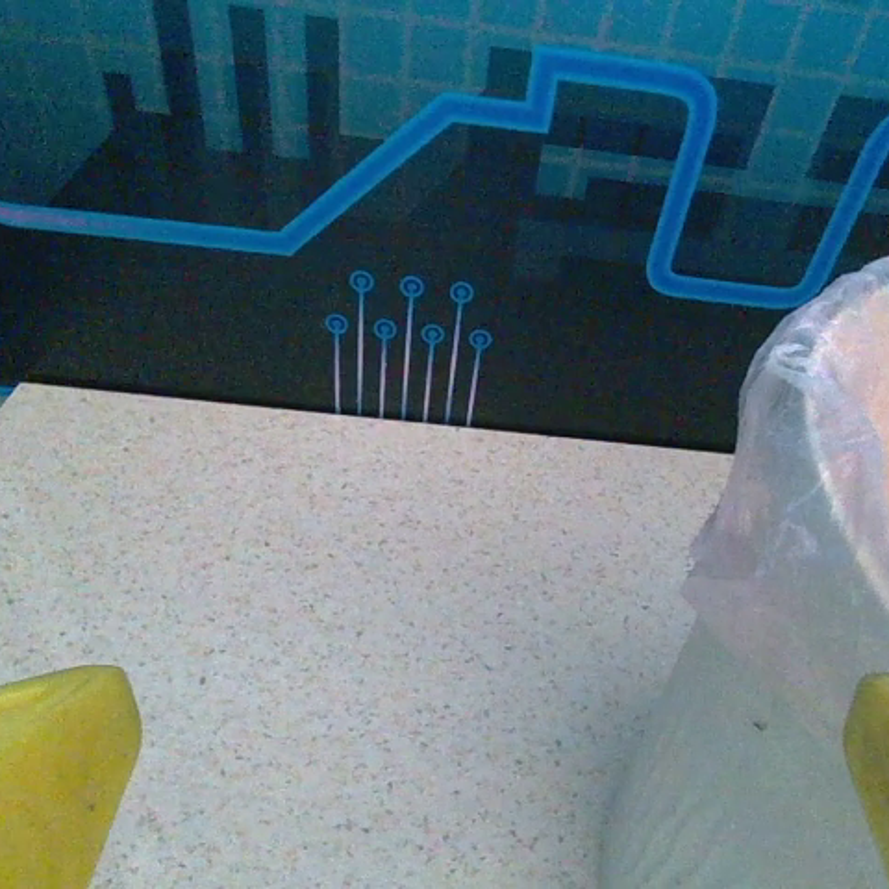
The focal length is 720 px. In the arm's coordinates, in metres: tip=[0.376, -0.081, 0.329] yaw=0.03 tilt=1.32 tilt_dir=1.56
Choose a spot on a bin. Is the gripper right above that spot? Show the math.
Bin: pixel (851, 558)
Going straight down, the gripper lands: below the image
Offset right in the image: about 0.077 m
Offset up in the image: about 0.049 m
Image right, in the arm's axes = (cos(yaw), sin(yaw)) = (cos(0.03), sin(0.03)) = (1.000, 0.030)
Image up, in the arm's axes = (-sin(yaw), cos(yaw)) = (-0.030, 1.000)
Move = offset right * image right + offset up * image up = 0.077 * (1.000, 0.030) + 0.049 * (-0.030, 1.000) = (0.076, 0.051) m
New position = tip + move = (0.376, -0.081) + (0.076, 0.051) = (0.452, -0.030) m
Length of the move = sqrt(0.076^2 + 0.051^2) = 0.092 m
Lined up (within 0.02 m)? 0.092 >= 0.02, so no
